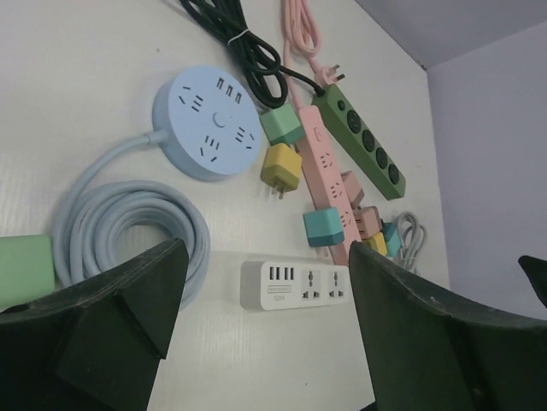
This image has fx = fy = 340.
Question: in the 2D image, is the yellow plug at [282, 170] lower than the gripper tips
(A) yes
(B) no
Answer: (B) no

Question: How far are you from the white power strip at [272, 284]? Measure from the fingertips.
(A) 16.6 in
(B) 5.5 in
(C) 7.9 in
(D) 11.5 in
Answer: (C) 7.9 in

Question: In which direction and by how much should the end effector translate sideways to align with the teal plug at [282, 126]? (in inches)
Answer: 0.3 in right

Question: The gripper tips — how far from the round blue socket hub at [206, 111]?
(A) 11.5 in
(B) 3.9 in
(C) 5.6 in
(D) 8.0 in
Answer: (D) 8.0 in

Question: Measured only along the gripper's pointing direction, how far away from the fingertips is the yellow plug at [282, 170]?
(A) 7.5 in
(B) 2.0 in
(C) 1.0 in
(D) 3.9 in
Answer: (A) 7.5 in

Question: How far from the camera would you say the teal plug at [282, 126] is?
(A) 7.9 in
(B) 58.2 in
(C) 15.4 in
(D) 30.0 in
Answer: (C) 15.4 in

